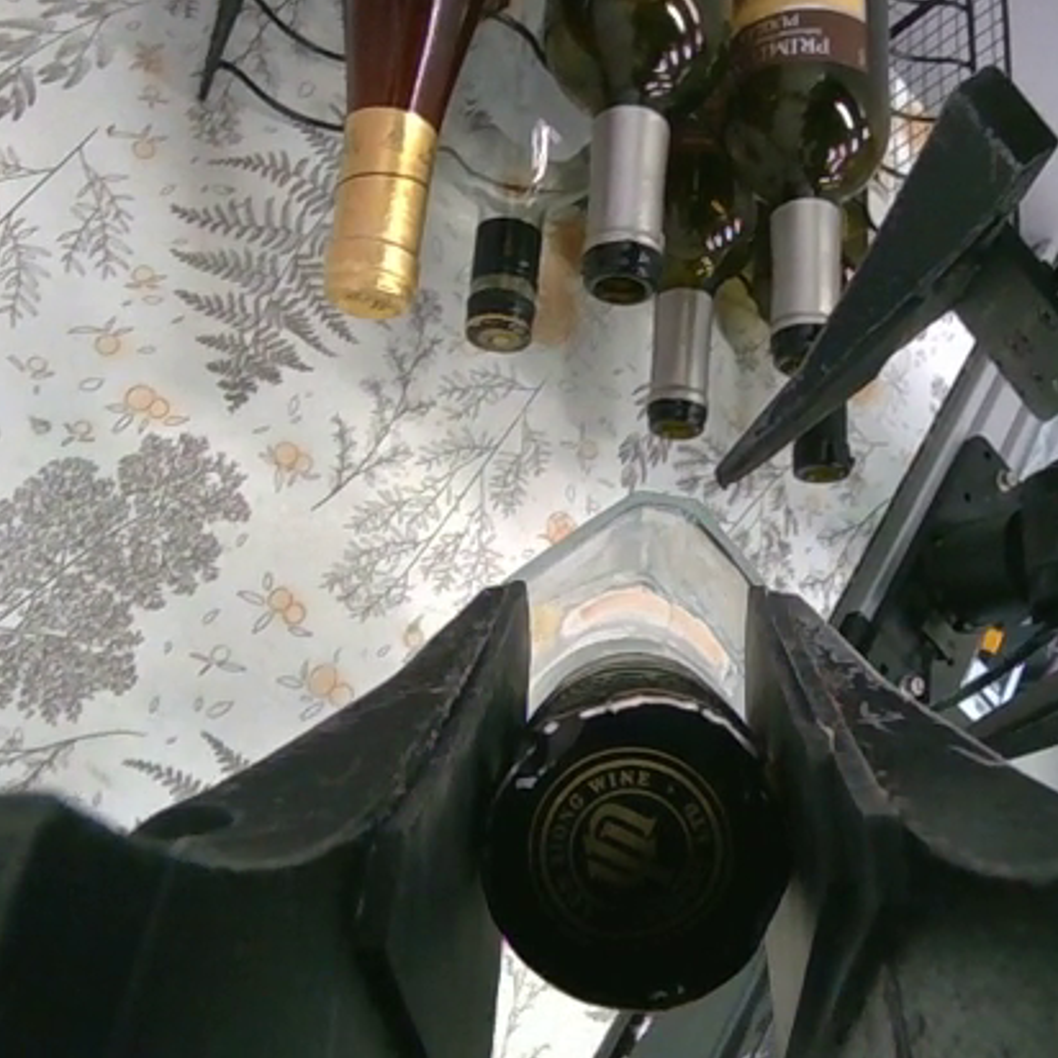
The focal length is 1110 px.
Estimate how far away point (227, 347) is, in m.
0.457
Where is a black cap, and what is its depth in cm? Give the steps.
Position in the image: (507, 237)
Edges: (498, 351), (510, 218)
Size in pixels = sqrt((510 - 498)^2 + (351 - 218)^2) = 134 px
Physical size ≈ 5.8 cm
Distance from the camera = focal length * physical size / size in pixels = 1110 * 5.8 / 134 = 48.0 cm
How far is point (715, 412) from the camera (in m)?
0.605
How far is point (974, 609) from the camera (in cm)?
64.2
